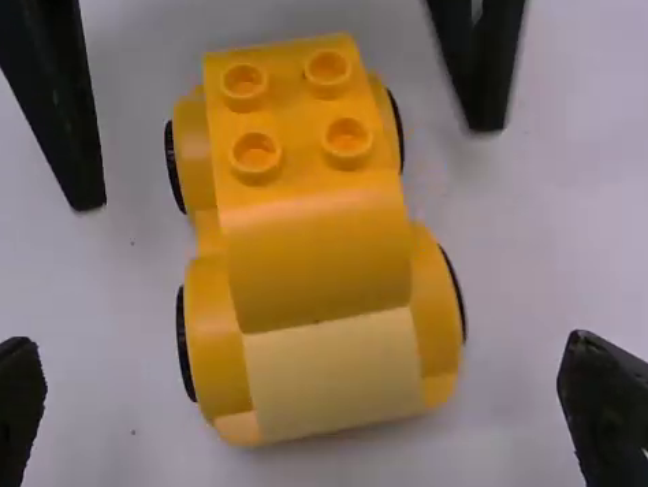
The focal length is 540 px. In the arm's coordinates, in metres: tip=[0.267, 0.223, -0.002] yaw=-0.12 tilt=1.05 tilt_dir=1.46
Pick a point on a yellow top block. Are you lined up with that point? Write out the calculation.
Yellow top block: at (315, 230)
Going straight down, the gripper lands at: (299, 365)
Gap right in the image ≈ 0.003 m
Gap up in the image ≈ 0.017 m
Image right, in the arm's axes = (cos(yaw), sin(yaw)) = (cos(-0.12), sin(-0.12)) = (0.993, -0.120)
Image up, in the arm's axes = (-sin(yaw), cos(yaw)) = (0.120, 0.993)
Move = gap right × image right + gap up × image up = 0.003 × (0.993, -0.120) + 0.017 × (0.120, 0.993) = (0.005, 0.017) m
New position = tip + move = (0.267, 0.223) + (0.005, 0.017) = (0.272, 0.240) m
Distance to move = √(0.005² + 0.017²) = 0.018 m
Lined up (within 0.02 m)? 0.018 < 0.02, so yes
